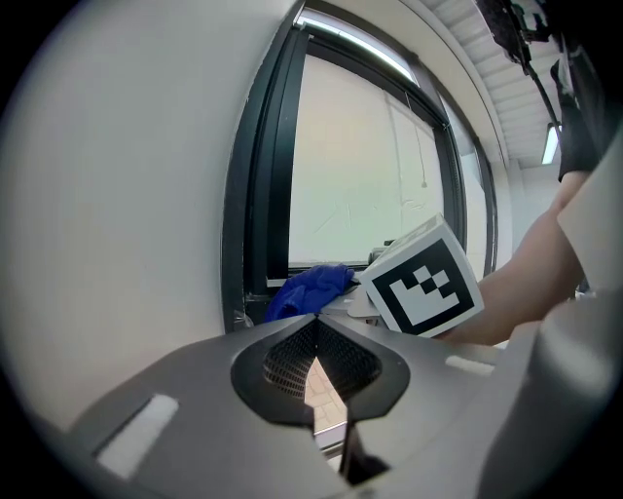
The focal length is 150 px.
<question>What's the camera depth reading for the cloth near (309,289), in cm?</question>
<answer>16.4cm.</answer>
<question>Estimate how far the cloth near (309,289) lies from the surface at (218,215) in the physical scene. Report lengths in cm.</question>
<answer>15.4cm.</answer>
<question>Tell me the distance from the camera to the surface at (378,234). Report lengths in cm.</question>
<answer>41.6cm.</answer>
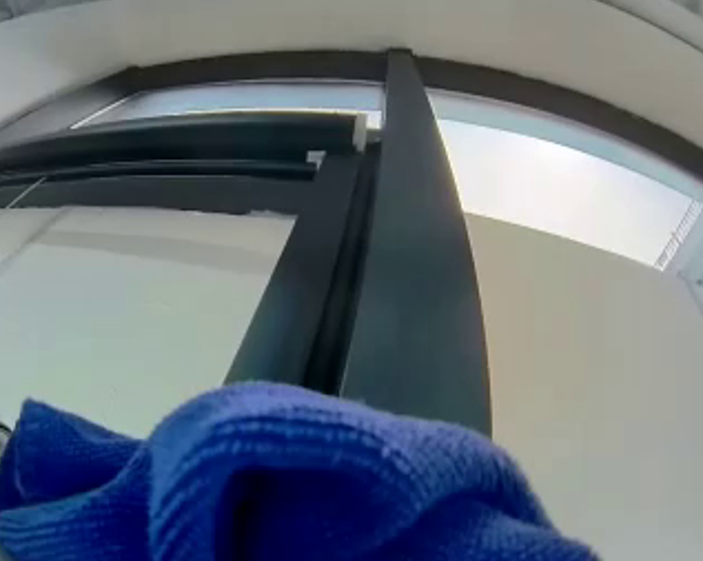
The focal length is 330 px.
<question>What's the camera depth reading for the surface at (156,69), in cm?</question>
<answer>102.0cm.</answer>
<question>Estimate how far the surface at (83,185) lies from the surface at (400,167) in the physical scene. Report lengths in cm.</question>
<answer>38.8cm.</answer>
<question>Tell me the distance from the camera to the surface at (400,167). Report lengths in cm.</question>
<answer>27.0cm.</answer>
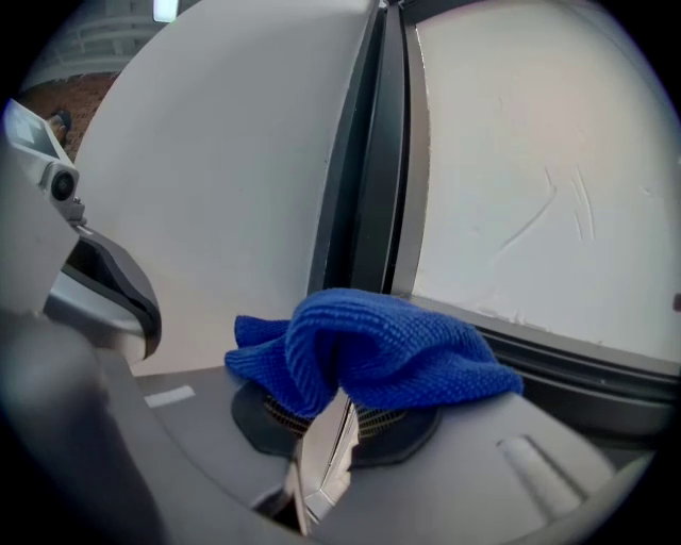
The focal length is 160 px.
<question>What's the camera depth reading for the surface at (222,300), in cm?</question>
<answer>14.3cm.</answer>
<question>Estimate how far the surface at (330,257) lies from the surface at (282,217) in the physical scene. Report lengths in cm.</question>
<answer>6.9cm.</answer>
<question>Tell me the distance from the camera to the surface at (298,163). Report lengths in cm.</question>
<answer>16.3cm.</answer>
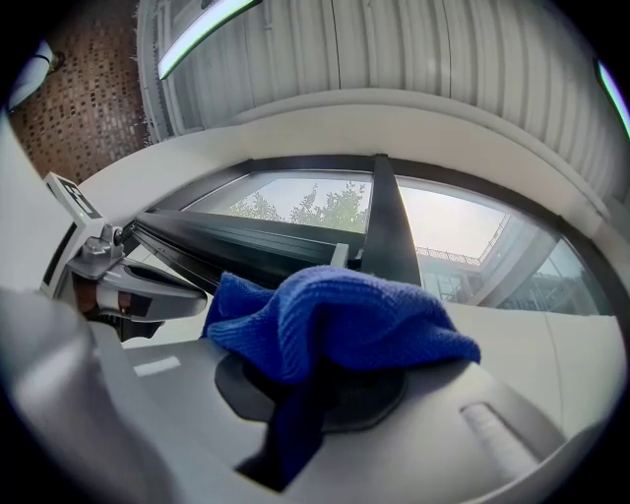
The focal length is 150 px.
<question>What's the camera depth reading for the surface at (402,172), in cm?</question>
<answer>70.2cm.</answer>
<question>Estimate how far the surface at (402,172) lies from the surface at (286,253) in the physical scene. Report lengths in cm.</question>
<answer>87.0cm.</answer>
<question>Tell me the distance from the camera to the surface at (400,150). Report lengths in cm.</question>
<answer>66.6cm.</answer>
